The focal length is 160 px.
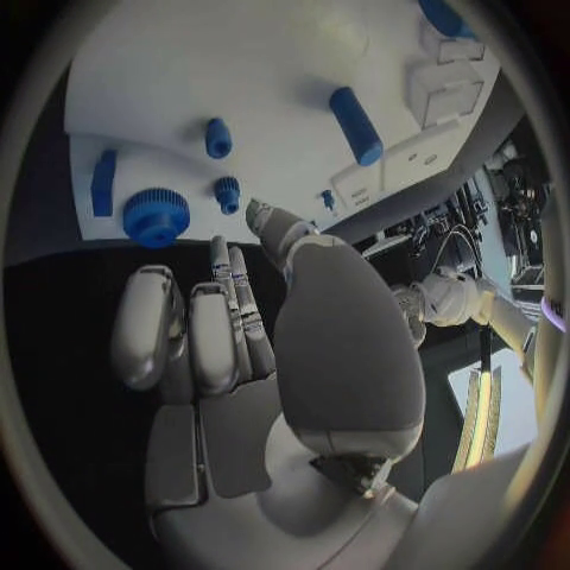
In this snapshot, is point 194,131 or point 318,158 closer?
point 194,131

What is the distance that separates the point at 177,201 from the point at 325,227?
0.935 feet

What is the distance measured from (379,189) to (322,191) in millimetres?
105

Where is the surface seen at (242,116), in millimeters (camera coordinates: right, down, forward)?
(-20, -71, 65)

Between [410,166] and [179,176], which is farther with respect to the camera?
[410,166]

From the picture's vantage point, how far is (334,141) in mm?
105

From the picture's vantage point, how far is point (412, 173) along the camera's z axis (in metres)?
0.173

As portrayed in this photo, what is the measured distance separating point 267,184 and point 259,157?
39 mm

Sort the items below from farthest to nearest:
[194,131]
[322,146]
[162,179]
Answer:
[322,146]
[162,179]
[194,131]

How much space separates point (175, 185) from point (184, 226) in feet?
0.143

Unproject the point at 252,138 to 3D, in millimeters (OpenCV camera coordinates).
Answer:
(-17, -73, 83)

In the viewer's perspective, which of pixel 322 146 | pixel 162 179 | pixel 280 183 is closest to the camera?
pixel 162 179

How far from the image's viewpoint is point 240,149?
89mm

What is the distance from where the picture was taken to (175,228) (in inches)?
4.83

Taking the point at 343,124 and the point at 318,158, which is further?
the point at 318,158

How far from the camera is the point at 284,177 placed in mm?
138

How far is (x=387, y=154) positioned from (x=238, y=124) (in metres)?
0.160

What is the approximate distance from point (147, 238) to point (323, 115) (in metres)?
0.155

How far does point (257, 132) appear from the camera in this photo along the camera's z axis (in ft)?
0.259

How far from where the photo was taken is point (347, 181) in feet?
0.534

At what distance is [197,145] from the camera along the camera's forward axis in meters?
0.072

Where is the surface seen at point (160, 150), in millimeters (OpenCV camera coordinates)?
(-67, -60, 62)

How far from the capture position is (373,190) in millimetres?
203
